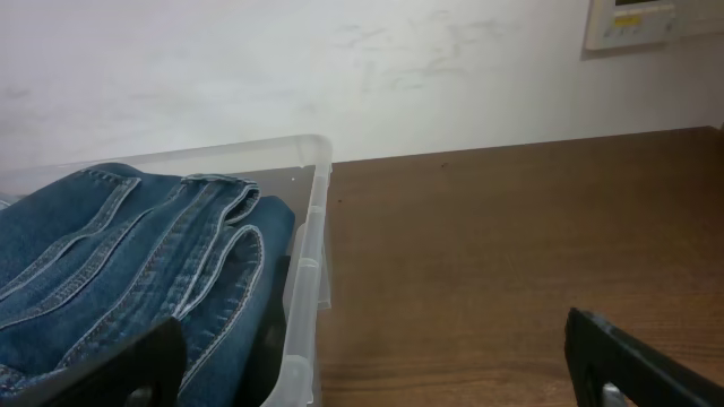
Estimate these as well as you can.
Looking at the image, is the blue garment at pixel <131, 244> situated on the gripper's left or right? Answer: left
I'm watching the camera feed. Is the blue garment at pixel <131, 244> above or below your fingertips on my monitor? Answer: above
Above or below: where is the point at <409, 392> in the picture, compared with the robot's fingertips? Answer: below
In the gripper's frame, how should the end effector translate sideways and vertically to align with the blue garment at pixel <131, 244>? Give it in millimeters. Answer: left: 154 millimeters, down: 57 millimeters
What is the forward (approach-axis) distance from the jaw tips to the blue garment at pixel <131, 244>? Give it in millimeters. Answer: 139 millimeters
